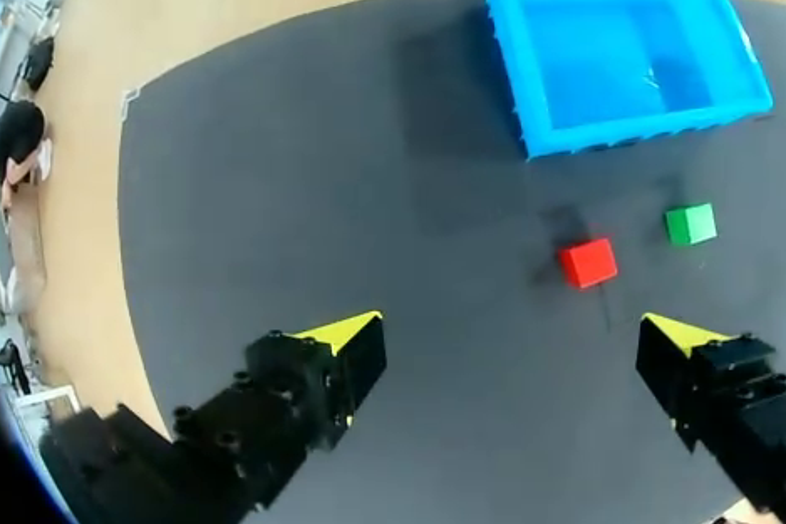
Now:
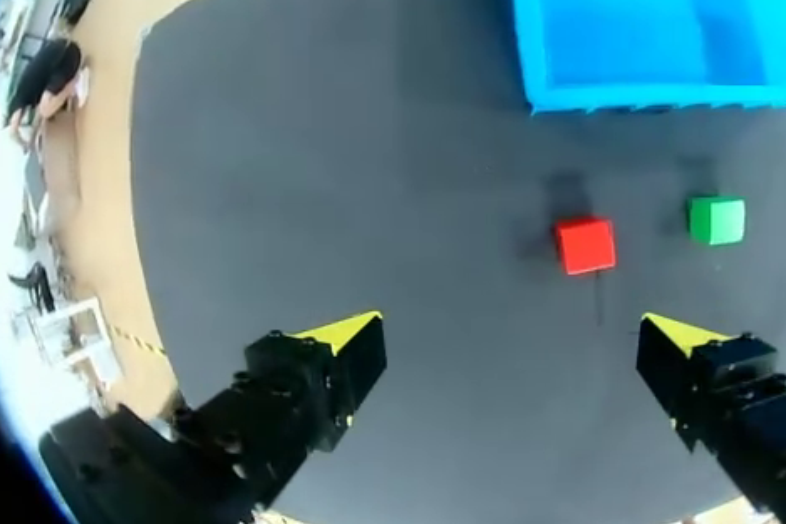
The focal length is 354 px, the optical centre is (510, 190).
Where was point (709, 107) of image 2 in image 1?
[670, 134]
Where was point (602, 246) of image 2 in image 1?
[605, 260]
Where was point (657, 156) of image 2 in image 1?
[633, 181]
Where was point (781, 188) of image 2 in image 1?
[741, 190]
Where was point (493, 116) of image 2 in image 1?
[493, 164]
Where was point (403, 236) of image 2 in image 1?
[424, 279]
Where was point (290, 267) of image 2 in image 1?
[313, 321]
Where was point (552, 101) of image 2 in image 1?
[548, 144]
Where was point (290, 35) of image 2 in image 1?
[295, 101]
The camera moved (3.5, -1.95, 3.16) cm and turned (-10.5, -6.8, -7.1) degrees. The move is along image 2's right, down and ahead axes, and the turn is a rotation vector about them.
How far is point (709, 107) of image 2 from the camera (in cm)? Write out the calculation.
Same point in image 1: (670, 134)
Lens distortion: too large to triangulate
Estimated depth ~ 23.0 cm
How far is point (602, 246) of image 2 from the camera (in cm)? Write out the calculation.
Same point in image 1: (605, 260)
Lens distortion: small
Corrected for the turn = (605, 260) rotated by (10.5, 6.8, 7.1) degrees = (643, 210)
Parallax in x = 643 - 602 = 41 px
Pixels from centre = 643 - 510 = 133 px
Depth = (focal length * move right - pixels from centre * move ahead) / parallax = (354 * 3.5 - 133 * 3.16) / 41 = (1239 - 420.28) / 41 = 818.72 / 41 = 20.0 cm
